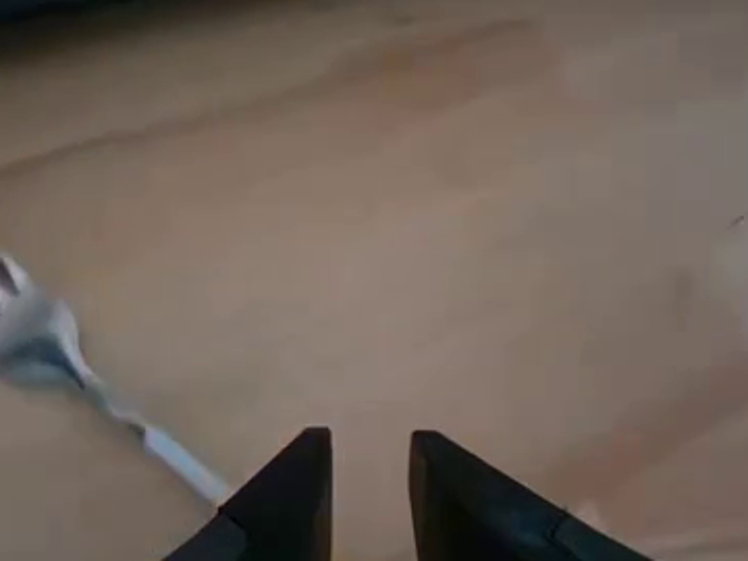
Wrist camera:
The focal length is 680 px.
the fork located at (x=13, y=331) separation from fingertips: 9.4 cm
